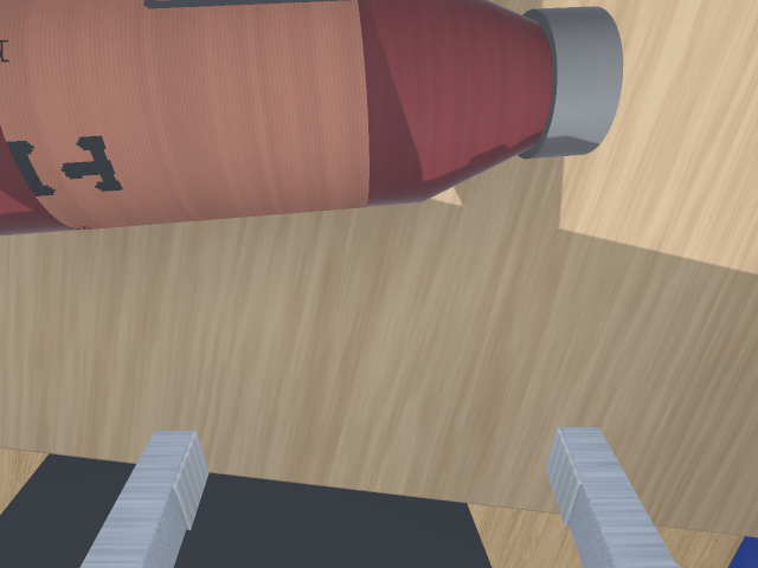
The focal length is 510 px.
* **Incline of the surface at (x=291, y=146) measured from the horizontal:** 22°
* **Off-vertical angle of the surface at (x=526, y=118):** 58°
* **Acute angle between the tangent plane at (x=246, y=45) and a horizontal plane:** 21°
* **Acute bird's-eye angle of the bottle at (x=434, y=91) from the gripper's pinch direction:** 3°
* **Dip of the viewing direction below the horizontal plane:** 71°
